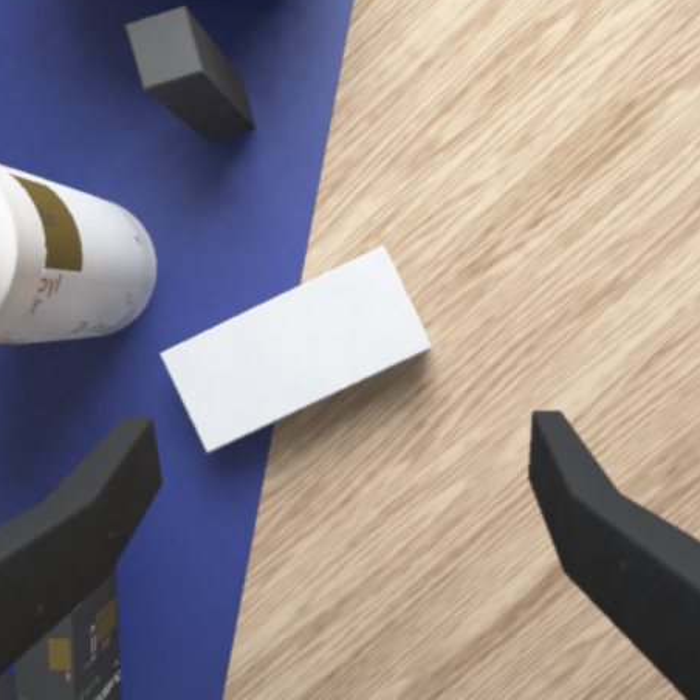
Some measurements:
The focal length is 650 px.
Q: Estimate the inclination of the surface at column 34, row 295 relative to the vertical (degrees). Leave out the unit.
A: 1
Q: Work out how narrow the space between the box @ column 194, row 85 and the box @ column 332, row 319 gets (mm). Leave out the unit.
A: 79
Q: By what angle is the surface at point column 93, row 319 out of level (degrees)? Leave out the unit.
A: 90
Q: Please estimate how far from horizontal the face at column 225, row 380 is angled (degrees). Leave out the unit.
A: 0
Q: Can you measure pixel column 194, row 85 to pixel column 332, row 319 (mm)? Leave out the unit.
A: 106
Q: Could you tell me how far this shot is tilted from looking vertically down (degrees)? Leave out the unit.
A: 7
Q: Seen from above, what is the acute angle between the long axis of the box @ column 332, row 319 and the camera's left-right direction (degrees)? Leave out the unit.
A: 26
